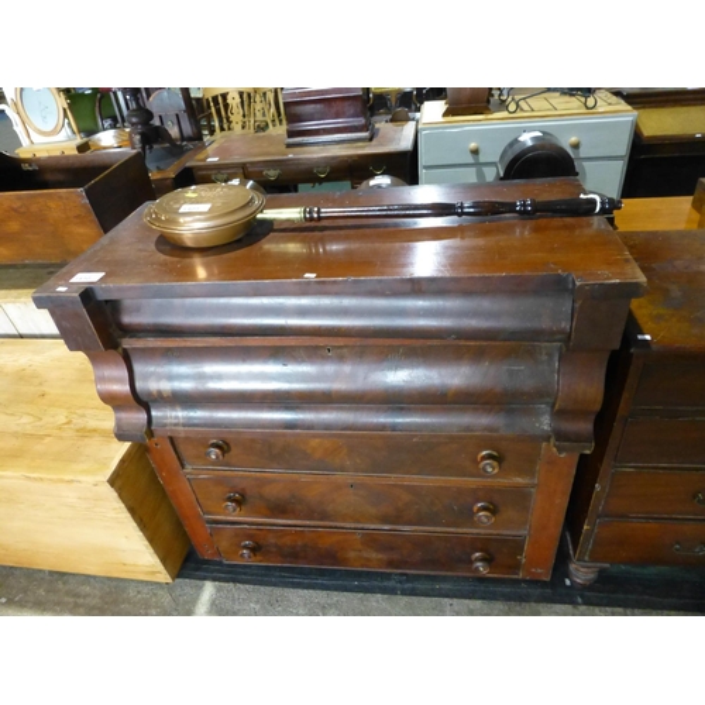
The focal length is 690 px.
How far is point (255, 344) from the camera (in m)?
1.52
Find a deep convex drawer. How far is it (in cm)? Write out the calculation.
Location: (346, 371)
Edges: (134, 371), (557, 371)
Apparent span = 557 − 134 = 423 px
Real span ≈ 93.6 cm
Depth = focal length × real span / apparent span = 690 × 93.6 / 423 = 152.7 cm
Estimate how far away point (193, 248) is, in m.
1.56
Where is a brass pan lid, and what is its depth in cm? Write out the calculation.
Location: (205, 207)
Edges: (144, 216), (265, 199)
Apparent span = √((265 − 144)² + (216 − 199)²) = 122 px
Real span ≈ 27.3 cm
Depth = focal length × real span / apparent span = 690 × 27.3 / 122 = 154.4 cm
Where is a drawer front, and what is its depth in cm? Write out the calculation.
Location: (358, 316)
Edges: (113, 316), (570, 312)
Apparent span = √((570 − 113)² + (316 − 312)²) = 457 px
Real span ≈ 95.0 cm
Depth = focal length × real span / apparent span = 690 × 95.0 / 457 = 143.4 cm
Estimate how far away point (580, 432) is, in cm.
150.8
